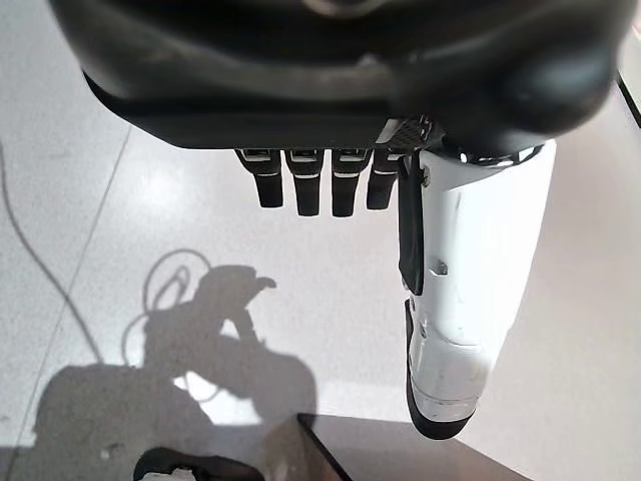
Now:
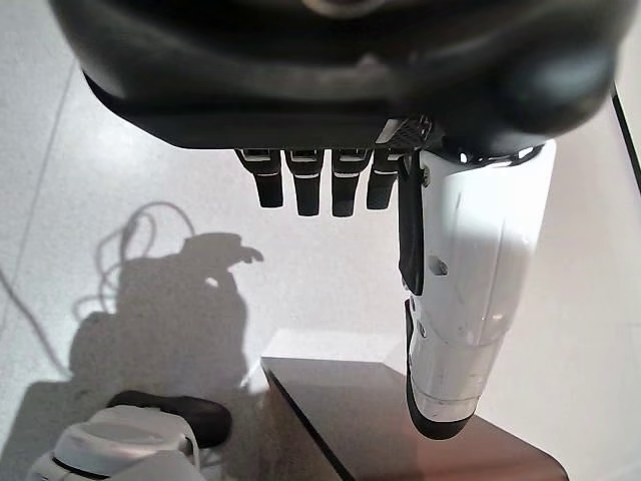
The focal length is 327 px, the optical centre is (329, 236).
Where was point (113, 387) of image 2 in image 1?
[144, 442]
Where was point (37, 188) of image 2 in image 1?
[90, 232]
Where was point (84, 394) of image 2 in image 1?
[114, 448]
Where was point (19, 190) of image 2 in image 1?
[74, 234]
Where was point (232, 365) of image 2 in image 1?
[268, 421]
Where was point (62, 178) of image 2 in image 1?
[114, 223]
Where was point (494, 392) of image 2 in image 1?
[557, 464]
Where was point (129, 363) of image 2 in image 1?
[162, 414]
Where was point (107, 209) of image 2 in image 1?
[153, 253]
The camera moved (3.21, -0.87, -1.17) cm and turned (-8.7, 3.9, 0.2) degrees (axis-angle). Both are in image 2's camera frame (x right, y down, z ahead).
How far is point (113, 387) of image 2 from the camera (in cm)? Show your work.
Match in image 1: (144, 442)
Lens distortion: small
Corrected for the turn = (144, 442) rotated by (8.7, -3.9, -0.2) degrees = (130, 385)
Shift in x = 130 − 113 = 17 px
Pixels from centre = 130 − 329 = -199 px
Depth = (focal length × move right − pixels from centre × move ahead) ÷ shift = (327 × 3.21 − (-199) × (-1.17)) ÷ 17 = (1049.67 − 232.83) ÷ 17 = 816.84 ÷ 17 = 48.0 cm
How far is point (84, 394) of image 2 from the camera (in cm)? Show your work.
Match in image 1: (114, 448)
Lens distortion: small
Corrected for the turn = (114, 448) rotated by (8.7, -3.9, -0.2) degrees = (101, 392)
Shift in x = 101 − 84 = 17 px
Pixels from centre = 101 − 329 = -228 px
Depth = (focal length × move right − pixels from centre × move ahead) ÷ shift = (327 × 3.21 − (-228) × (-1.17)) ÷ 17 = (1049.67 − 266.76) ÷ 17 = 782.91 ÷ 17 = 46.1 cm
